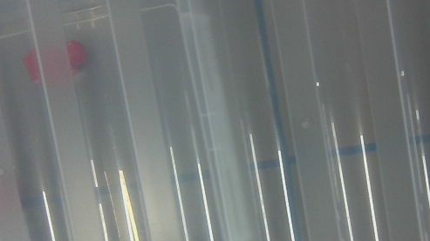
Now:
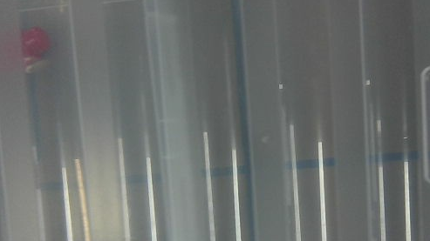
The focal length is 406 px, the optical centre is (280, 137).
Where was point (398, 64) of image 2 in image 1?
[428, 42]
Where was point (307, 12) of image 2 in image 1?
[335, 1]
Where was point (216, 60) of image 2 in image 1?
[253, 55]
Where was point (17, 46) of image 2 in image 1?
[67, 61]
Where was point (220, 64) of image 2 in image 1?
[256, 59]
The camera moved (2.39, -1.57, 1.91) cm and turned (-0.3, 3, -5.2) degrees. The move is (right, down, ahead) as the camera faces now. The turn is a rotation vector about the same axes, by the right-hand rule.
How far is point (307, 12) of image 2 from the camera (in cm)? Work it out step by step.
Match in image 1: (335, 1)
Lens distortion: small
With the camera's turn undone = (335, 1) rotated by (0.3, -3, 5.2) degrees = (326, 4)
Shift in x = 326 − 307 = 19 px
Pixels from centre = 326 − 280 = 46 px
Depth = (focal length × move right − pixels from centre × move ahead) ÷ shift = (406 × 2.39 − 46 × 1.91) ÷ 19 = (970.34 − 87.86) ÷ 19 = 882.48 ÷ 19 = 46.4 cm
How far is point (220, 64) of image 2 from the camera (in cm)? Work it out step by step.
Match in image 1: (256, 59)
Lens distortion: small
With the camera's turn undone = (256, 59) rotated by (0.3, -3, 5.2) degrees = (242, 54)
Shift in x = 242 − 220 = 22 px
Pixels from centre = 242 − 280 = -38 px
Depth = (focal length × move right − pixels from centre × move ahead) ÷ shift = (406 × 2.39 − (-38) × 1.91) ÷ 22 = (970.34 − (-72.58)) ÷ 22 = 1042.92 ÷ 22 = 47.4 cm
